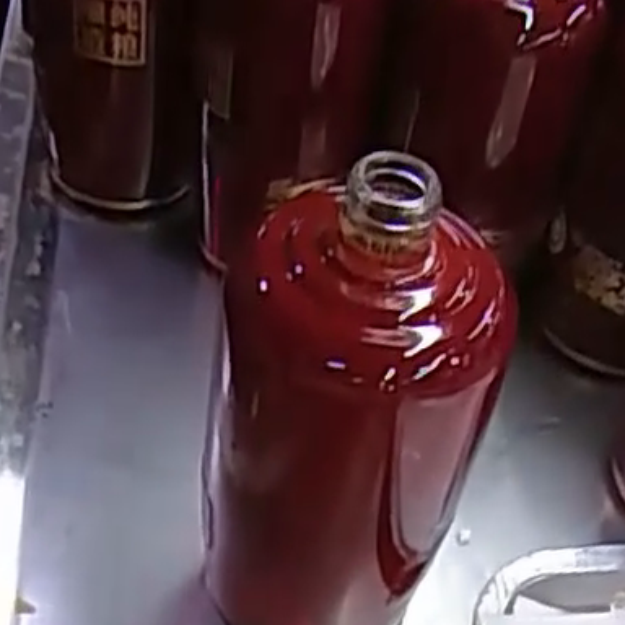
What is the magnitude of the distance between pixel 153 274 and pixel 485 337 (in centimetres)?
26.6

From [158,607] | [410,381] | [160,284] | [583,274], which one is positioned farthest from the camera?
[160,284]

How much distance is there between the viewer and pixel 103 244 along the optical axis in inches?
21.78

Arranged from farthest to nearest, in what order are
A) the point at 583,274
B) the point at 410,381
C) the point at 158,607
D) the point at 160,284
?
the point at 160,284 > the point at 583,274 > the point at 158,607 > the point at 410,381

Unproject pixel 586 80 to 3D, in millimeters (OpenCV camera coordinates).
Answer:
(114, -96, 462)

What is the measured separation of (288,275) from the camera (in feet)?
1.008

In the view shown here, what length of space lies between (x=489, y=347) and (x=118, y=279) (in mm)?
267

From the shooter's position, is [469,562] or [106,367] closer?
[469,562]

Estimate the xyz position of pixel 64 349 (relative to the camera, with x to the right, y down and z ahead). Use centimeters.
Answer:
(-11.0, 1.7, 49.2)

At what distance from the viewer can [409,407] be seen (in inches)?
11.73

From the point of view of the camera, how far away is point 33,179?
0.585 metres

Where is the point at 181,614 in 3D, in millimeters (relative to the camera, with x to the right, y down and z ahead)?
(-49, 113, 408)

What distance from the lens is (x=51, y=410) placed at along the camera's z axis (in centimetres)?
46.9

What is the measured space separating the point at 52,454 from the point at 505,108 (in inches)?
9.50

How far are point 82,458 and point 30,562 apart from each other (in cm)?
5.3

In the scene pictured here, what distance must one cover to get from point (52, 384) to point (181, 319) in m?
0.070

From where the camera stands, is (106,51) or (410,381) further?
(106,51)

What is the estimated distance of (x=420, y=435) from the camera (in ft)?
1.021

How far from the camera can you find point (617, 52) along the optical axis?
0.451 metres

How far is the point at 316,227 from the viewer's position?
12.26 inches

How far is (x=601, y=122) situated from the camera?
19.00 inches

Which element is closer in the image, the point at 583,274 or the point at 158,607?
the point at 158,607
